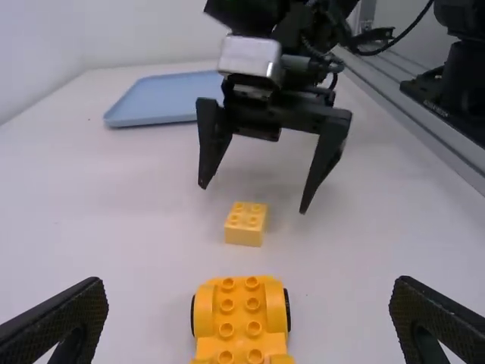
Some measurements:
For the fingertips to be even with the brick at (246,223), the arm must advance 5.5 in.
